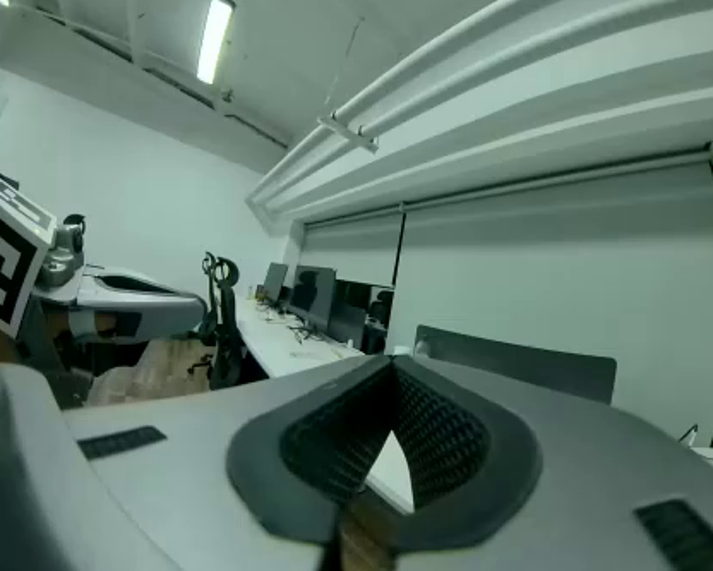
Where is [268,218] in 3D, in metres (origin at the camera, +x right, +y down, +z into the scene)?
(-1.340, -0.959, 3.763)

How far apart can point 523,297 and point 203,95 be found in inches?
175.41

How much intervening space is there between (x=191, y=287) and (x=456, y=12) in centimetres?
393.2

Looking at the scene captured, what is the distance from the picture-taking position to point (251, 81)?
2514mm

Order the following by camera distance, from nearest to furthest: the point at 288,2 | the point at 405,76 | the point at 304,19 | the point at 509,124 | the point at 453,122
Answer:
the point at 405,76
the point at 509,124
the point at 453,122
the point at 288,2
the point at 304,19

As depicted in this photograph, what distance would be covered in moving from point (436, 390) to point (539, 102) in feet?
4.217

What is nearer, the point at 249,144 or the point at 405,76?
the point at 405,76

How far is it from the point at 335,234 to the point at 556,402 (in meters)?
2.666

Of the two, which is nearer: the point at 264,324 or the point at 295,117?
the point at 264,324

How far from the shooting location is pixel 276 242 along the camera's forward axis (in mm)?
3477

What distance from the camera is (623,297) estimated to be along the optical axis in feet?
2.298

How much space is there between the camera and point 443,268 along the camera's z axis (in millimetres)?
1464

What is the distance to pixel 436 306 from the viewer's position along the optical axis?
1476 millimetres

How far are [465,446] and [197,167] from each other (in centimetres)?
407.3

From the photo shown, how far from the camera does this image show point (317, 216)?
2787 millimetres

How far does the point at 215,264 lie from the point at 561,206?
1993 mm

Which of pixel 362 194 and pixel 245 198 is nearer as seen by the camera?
pixel 362 194

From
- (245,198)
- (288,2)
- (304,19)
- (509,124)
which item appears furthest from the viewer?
(245,198)

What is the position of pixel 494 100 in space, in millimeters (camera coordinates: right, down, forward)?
(648, -871, 920)

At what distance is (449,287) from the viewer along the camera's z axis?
1407 mm

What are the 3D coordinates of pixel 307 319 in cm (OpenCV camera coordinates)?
(-33.6, 23.8, 182.9)

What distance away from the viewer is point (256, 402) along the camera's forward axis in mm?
80

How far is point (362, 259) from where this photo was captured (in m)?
2.169
